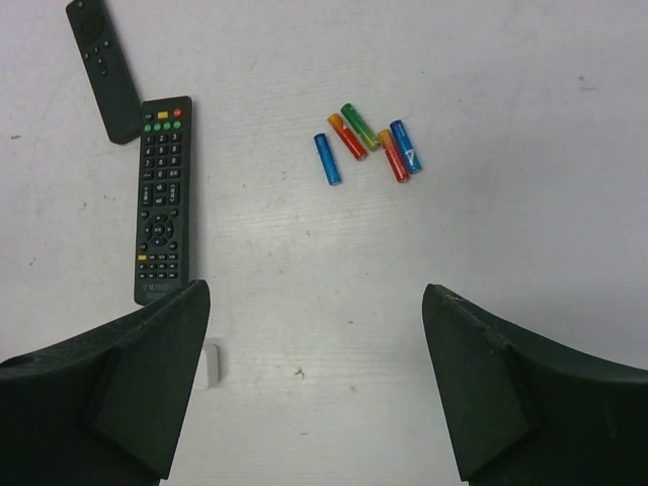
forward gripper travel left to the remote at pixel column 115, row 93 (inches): 10
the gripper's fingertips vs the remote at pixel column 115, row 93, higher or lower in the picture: lower
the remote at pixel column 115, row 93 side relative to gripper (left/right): left
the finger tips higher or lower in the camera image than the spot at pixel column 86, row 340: higher
